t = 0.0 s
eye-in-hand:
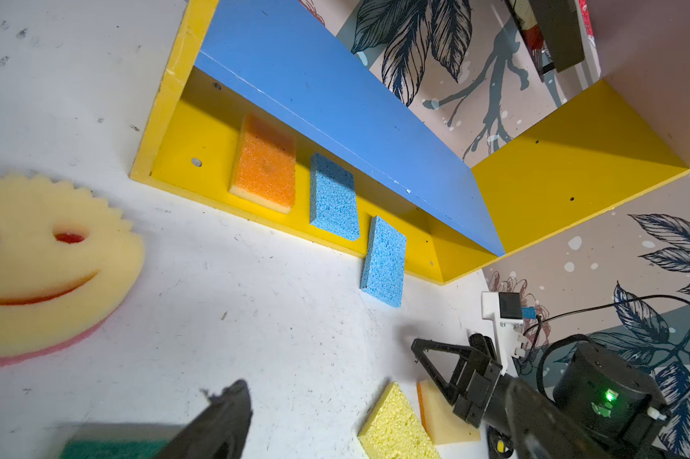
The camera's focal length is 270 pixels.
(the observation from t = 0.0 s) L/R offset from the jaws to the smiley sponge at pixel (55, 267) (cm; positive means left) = +19
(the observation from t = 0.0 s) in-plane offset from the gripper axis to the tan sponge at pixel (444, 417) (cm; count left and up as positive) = (-10, -29)
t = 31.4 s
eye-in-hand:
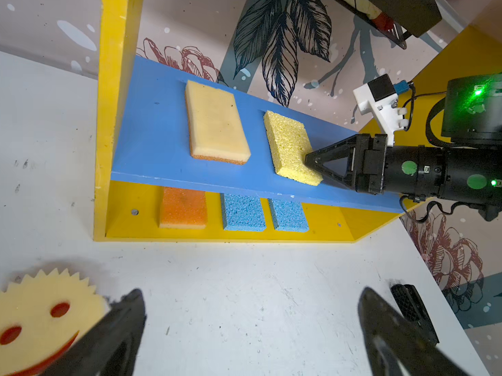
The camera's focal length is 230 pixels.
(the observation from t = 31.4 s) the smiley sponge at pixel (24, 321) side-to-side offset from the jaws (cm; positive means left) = +20
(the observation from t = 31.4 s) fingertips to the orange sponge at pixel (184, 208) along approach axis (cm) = 23
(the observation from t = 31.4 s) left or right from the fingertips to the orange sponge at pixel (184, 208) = left
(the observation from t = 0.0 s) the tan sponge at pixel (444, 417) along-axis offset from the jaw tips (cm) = 17
